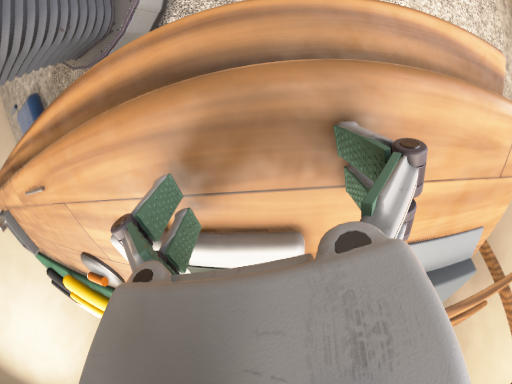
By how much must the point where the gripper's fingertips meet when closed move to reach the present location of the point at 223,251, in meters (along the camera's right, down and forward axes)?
(-0.030, 0.057, 0.029)

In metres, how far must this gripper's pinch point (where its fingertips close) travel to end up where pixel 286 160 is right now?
0.021

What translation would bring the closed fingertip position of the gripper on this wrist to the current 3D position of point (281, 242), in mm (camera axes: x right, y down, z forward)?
(17, 47, 24)

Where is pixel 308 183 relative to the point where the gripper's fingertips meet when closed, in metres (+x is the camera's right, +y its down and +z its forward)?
(0.033, 0.001, 0.006)

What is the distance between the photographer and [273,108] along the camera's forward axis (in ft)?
0.345

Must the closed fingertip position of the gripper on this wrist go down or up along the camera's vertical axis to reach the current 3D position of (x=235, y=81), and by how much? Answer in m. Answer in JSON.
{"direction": "up", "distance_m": 0.055}

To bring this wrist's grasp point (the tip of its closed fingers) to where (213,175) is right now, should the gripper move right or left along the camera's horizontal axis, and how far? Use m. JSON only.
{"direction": "left", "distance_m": 0.034}

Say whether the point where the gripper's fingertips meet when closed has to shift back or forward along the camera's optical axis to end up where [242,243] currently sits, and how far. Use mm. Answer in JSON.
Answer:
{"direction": "forward", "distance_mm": 29}

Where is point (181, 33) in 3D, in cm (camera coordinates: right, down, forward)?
(-7.1, -15.1, 13.7)

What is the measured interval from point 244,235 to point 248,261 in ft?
0.075

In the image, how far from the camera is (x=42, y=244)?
1.364 ft

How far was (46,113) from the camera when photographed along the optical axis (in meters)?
0.188

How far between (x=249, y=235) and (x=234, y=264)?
0.102ft

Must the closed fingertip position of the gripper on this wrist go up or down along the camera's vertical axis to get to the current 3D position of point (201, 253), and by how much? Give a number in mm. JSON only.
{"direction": "down", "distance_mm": 61}

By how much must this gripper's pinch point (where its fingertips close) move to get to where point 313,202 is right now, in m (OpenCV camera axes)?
(0.040, 0.015, 0.016)

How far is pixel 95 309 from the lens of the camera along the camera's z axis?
0.387 meters

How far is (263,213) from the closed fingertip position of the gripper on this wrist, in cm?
3.7

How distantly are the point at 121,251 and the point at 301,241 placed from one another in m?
0.205

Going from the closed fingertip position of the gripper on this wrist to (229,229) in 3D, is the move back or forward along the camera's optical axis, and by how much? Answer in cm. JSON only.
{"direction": "forward", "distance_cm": 4.5}

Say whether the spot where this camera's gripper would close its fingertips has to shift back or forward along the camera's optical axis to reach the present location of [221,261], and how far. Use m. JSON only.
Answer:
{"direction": "forward", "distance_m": 0.038}
